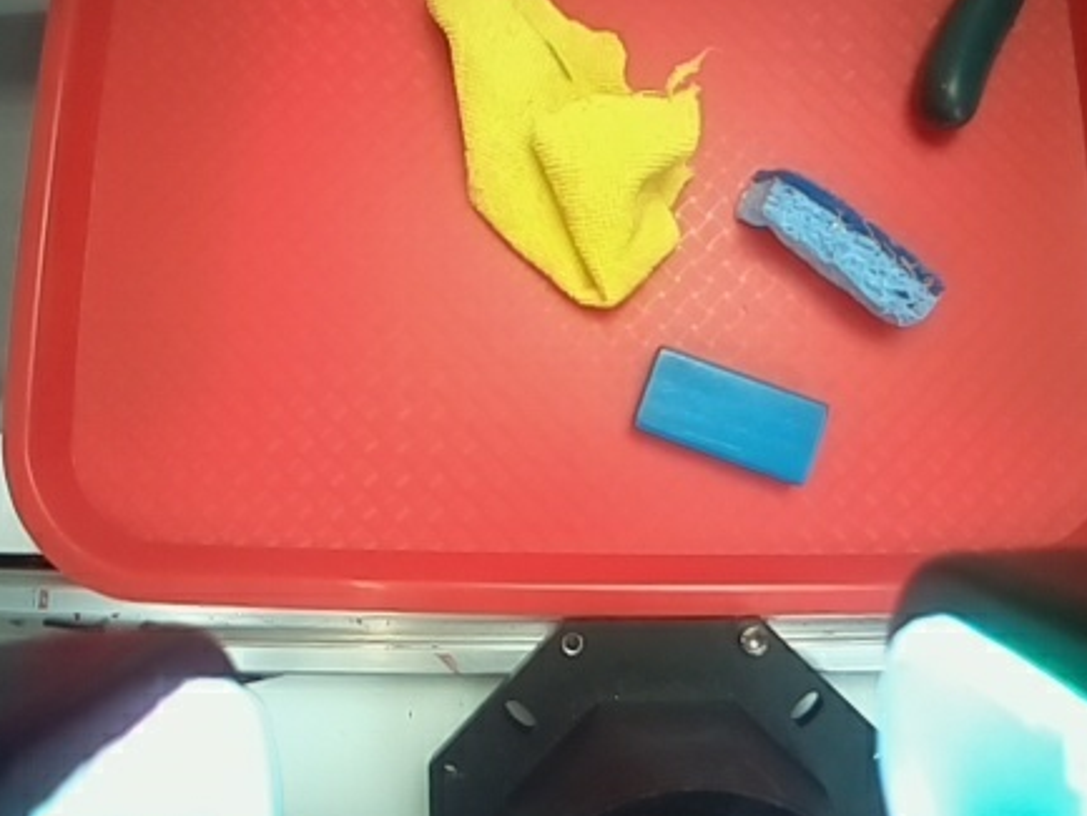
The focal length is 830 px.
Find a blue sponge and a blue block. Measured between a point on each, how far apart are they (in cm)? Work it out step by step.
Blue sponge: pixel (839, 249), depth: about 27.6 cm
Blue block: pixel (726, 415), depth: about 27.6 cm
Difference across the image: about 6.7 cm
Depth difference = 27.6 - 27.6 = 0.0 cm
Straight-line distance = sqrt(difference across the image^2 + depth difference^2) = sqrt(6.7^2 + 0.0^2) = 6.7 cm
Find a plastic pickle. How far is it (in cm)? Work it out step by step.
Location: (970, 41)
Opposite edges: (936, 27), (998, 55)
Apparent size = sqrt((998 - 936)^2 + (55 - 27)^2) = 68 px
Physical size: about 2.5 cm
Distance = focal length * physical size / apparent size = 830 * 2.5 / 68 = 30.5 cm
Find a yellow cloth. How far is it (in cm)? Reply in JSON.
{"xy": [556, 146], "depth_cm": 26.5}
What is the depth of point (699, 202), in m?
0.296
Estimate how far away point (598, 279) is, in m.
0.275
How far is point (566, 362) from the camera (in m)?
0.288
